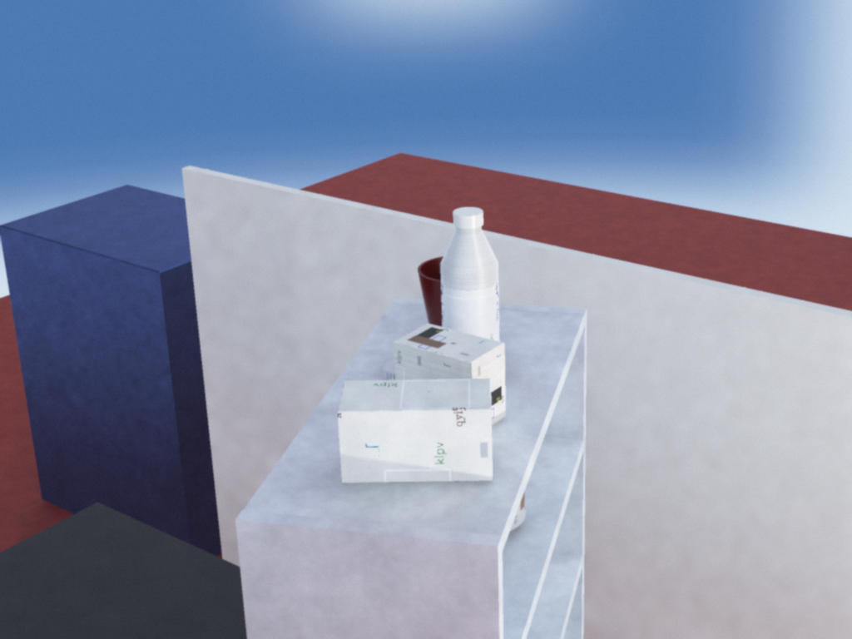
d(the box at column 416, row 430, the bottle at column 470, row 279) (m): 0.2
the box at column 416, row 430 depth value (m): 1.2
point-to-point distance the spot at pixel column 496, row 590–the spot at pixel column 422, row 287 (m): 0.4
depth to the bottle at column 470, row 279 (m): 1.4
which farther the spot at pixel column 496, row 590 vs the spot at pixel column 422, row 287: spot at pixel column 422, row 287
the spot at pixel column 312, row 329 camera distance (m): 2.5
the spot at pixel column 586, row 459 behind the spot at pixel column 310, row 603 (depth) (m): 1.0
